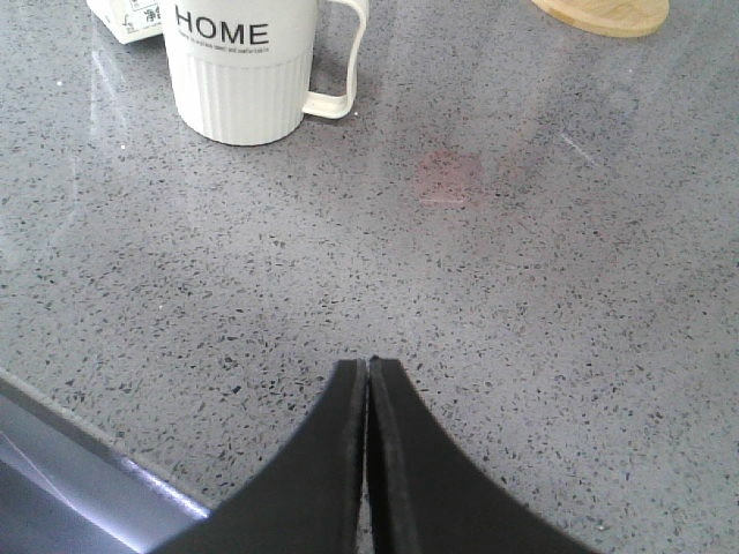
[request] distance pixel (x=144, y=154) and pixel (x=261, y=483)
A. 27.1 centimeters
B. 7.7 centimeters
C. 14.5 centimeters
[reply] A
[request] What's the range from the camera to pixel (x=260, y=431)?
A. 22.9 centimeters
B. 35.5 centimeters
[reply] A
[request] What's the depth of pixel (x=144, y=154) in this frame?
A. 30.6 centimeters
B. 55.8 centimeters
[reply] A
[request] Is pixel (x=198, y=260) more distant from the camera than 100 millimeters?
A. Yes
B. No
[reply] A
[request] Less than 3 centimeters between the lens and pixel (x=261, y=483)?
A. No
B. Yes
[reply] A
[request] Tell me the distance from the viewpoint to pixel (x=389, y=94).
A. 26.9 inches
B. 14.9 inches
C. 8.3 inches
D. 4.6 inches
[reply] B
